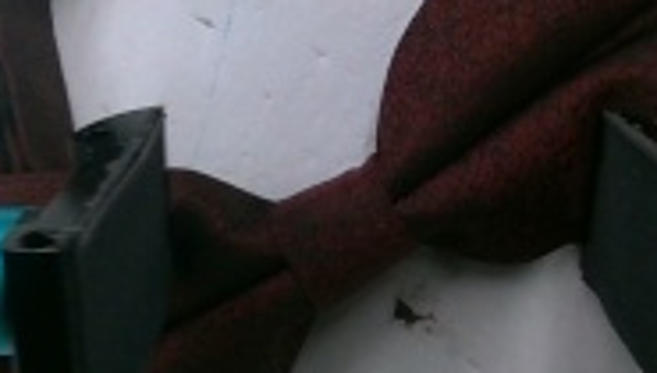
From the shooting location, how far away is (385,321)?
11.7cm

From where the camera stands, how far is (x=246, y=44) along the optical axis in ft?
0.421

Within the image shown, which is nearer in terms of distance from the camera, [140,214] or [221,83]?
[140,214]

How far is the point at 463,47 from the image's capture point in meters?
0.093

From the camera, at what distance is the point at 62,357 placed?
0.217 feet

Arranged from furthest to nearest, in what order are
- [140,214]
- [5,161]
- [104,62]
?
[104,62] → [5,161] → [140,214]

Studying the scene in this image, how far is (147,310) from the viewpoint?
85 millimetres

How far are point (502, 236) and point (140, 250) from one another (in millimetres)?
43

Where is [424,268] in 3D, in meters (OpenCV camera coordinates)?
(0.014, 0.012, 0.116)

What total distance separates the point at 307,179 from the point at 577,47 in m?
0.048

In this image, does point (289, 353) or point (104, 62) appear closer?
point (289, 353)

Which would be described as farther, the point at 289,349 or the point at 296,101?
the point at 296,101

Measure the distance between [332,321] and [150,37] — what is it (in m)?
0.058

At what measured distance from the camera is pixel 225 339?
93 millimetres

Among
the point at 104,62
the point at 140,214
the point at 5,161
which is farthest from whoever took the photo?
the point at 104,62

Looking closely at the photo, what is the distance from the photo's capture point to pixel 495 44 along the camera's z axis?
0.092 meters

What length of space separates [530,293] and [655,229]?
35 millimetres

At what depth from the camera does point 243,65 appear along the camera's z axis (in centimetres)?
12.8

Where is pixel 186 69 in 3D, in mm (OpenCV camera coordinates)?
(-24, -20, 131)

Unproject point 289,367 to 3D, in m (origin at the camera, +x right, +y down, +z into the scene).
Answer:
(-0.006, 0.026, 0.114)

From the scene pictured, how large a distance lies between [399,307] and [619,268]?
0.038 m

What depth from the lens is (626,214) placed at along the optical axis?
0.084 metres

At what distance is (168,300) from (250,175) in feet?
0.118
